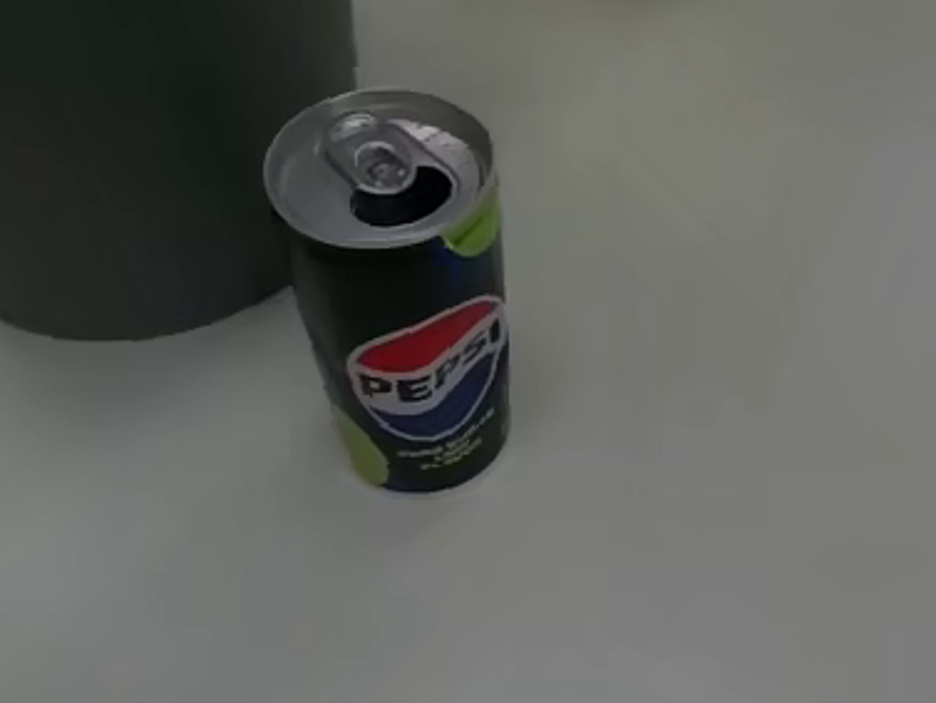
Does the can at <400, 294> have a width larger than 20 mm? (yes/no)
yes
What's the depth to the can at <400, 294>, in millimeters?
219 mm
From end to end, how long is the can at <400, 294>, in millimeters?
110 mm
